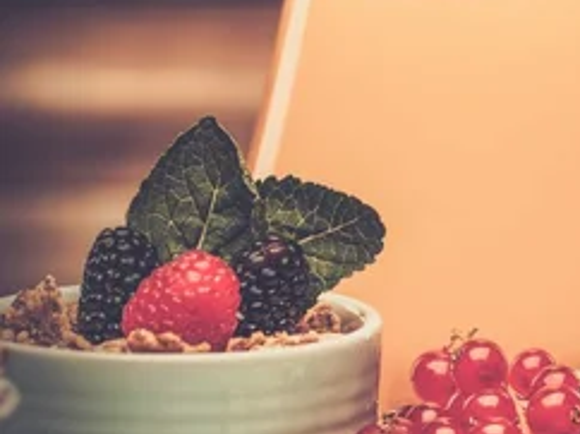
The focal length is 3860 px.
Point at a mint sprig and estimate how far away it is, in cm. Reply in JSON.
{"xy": [248, 209], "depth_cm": 78.7}
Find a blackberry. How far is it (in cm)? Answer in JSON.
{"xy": [111, 281], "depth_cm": 77.1}
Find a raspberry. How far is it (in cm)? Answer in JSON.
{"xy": [188, 300], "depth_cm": 75.0}
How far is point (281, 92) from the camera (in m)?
0.859
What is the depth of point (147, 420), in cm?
74.8
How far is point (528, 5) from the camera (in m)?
0.833
